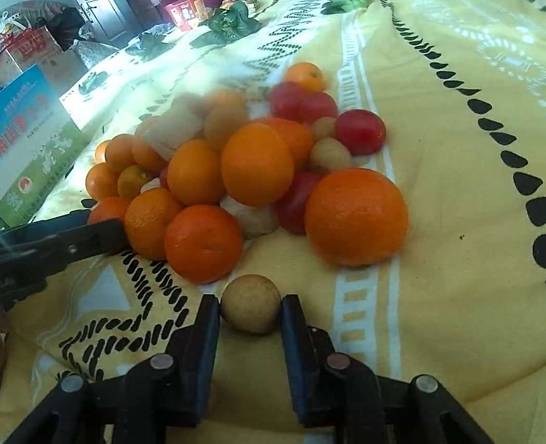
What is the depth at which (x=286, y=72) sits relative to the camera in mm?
247

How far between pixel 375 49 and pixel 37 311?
0.38 m

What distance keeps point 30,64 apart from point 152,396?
2.03 meters

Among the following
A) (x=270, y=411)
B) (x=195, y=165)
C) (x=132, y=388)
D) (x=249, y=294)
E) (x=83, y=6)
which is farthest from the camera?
(x=83, y=6)

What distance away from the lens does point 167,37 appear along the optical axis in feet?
2.51

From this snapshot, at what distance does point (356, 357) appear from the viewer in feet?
0.31

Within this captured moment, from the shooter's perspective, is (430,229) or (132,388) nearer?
(132,388)

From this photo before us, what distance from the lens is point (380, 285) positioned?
0.11 metres

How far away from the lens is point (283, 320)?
103 mm

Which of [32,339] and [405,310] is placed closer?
[405,310]

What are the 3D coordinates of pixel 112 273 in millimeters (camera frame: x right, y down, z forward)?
(-99, 32, 162)

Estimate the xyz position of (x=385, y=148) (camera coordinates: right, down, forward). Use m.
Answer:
(0.064, -0.042, 0.155)

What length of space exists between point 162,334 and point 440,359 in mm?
118

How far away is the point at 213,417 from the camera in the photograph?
0.09m

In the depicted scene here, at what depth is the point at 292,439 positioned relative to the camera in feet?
0.25

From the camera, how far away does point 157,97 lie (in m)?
0.34

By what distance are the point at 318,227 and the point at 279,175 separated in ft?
0.10

